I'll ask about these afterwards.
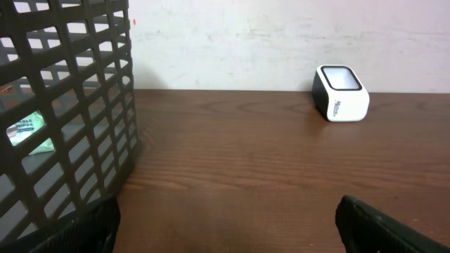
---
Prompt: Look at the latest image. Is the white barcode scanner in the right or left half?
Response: right

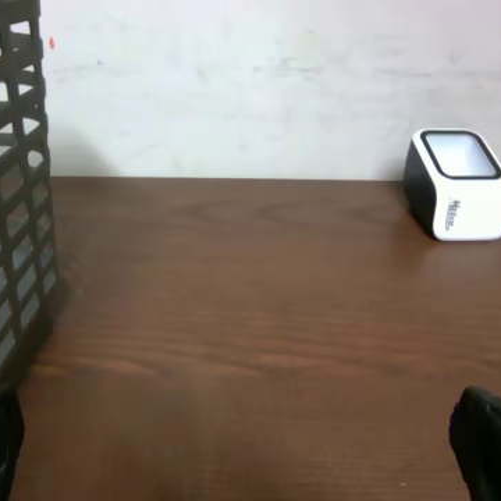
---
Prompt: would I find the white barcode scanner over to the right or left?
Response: right

